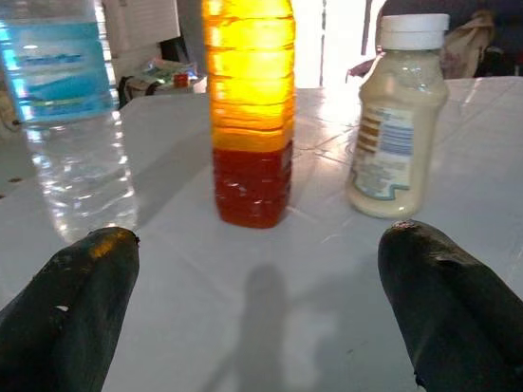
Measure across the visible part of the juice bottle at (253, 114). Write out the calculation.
Real size ≈ 5.7 cm
Opposite edges: (210, 114), (294, 114)
Size in the image = 294 - 210 = 84 px
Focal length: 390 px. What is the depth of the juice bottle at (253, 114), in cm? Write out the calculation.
Distance from the camera = focal length × real size / size in the image = 390 × 5.7 / 84 = 26.5 cm
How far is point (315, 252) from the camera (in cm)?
26.2
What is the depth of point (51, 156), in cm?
24.2
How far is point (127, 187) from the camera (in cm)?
28.7
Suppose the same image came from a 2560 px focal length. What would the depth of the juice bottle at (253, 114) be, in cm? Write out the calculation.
Distance from the camera = focal length × real size / size in the image = 2560 × 5.7 / 84 = 173.7 cm
